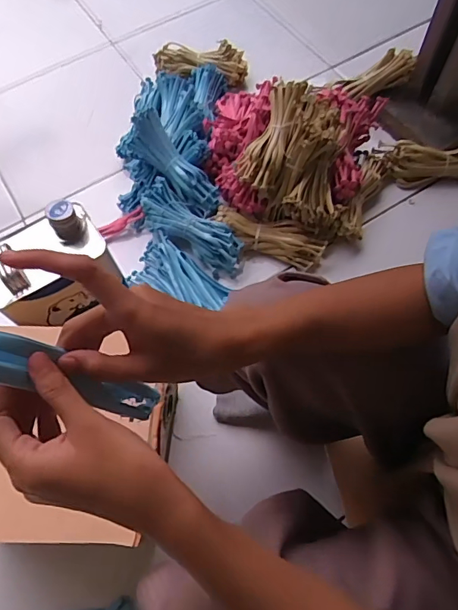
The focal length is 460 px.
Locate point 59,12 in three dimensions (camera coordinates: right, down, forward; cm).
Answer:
(-45.4, -78.6, 124.9)

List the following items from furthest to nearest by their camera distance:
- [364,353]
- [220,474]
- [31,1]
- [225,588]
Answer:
1. [31,1]
2. [220,474]
3. [364,353]
4. [225,588]

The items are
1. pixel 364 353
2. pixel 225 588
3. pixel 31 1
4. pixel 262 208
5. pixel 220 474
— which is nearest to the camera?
pixel 225 588

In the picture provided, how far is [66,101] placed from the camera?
1188mm

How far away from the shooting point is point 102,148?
4.359 feet

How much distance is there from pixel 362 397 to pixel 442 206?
2.027ft

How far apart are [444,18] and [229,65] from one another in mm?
443

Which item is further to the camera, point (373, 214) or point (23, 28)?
point (23, 28)

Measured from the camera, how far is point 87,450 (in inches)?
9.49

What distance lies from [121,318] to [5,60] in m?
1.351

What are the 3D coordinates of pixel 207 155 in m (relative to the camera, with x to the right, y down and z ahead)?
(-0.041, -0.290, 0.894)

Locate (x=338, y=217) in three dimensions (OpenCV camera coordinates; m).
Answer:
(0.197, -0.158, 0.825)

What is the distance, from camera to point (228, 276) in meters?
0.848

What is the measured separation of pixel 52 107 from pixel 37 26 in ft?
0.833

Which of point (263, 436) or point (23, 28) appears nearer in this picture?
point (263, 436)

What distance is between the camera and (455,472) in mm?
253

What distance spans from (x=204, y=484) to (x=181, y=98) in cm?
71.9

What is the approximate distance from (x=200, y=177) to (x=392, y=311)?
1.947 feet

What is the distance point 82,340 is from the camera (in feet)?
0.934

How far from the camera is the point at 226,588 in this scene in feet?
0.814

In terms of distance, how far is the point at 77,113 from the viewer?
1225 millimetres

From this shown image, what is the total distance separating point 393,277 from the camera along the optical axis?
37.3cm

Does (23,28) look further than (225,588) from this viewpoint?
Yes
